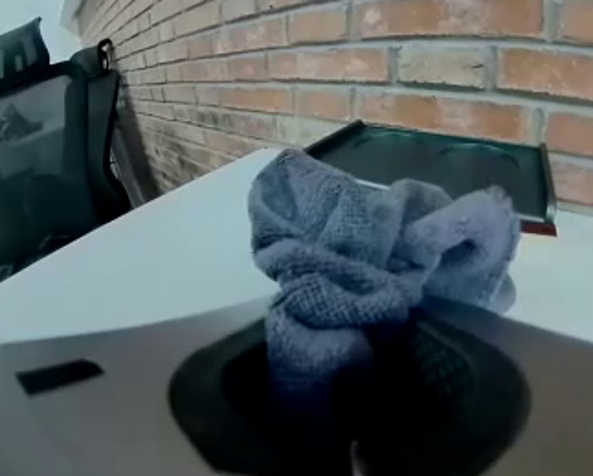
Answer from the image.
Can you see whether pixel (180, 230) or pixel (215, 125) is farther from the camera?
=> Pixel (215, 125)
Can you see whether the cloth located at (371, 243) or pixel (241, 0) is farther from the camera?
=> Pixel (241, 0)
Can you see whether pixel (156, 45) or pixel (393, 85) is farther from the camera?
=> Pixel (156, 45)
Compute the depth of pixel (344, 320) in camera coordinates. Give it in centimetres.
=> 7.9cm
